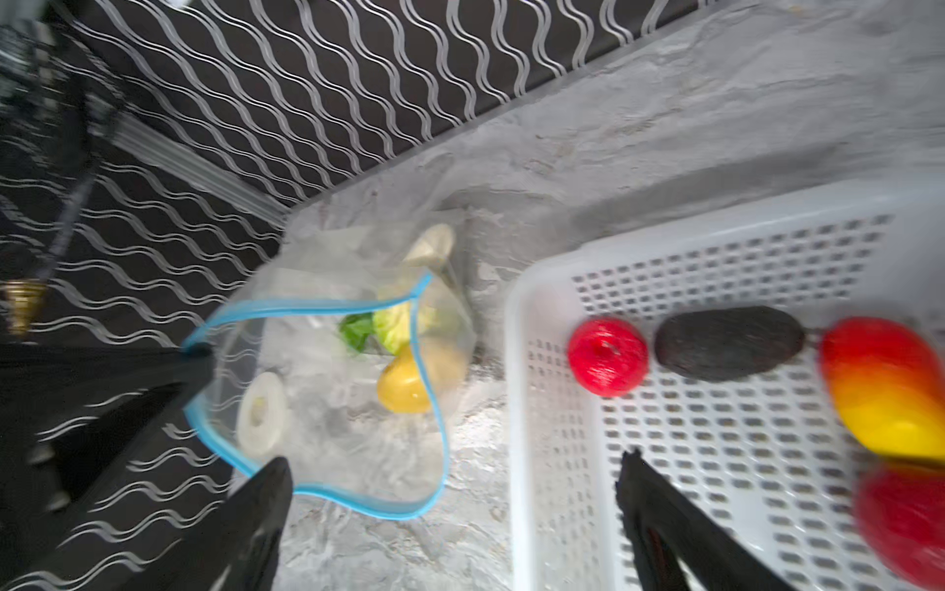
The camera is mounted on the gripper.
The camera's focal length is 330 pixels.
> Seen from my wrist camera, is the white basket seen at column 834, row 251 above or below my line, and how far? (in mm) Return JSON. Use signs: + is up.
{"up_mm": 17}
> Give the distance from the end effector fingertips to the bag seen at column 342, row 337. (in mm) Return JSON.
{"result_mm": 441}
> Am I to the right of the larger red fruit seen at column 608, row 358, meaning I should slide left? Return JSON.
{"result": false}
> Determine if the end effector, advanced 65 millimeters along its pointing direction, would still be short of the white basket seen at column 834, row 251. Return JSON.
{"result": true}
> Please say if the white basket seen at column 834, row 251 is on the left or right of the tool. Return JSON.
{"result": "right"}
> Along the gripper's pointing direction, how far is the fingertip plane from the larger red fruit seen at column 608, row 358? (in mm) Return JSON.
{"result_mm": 138}
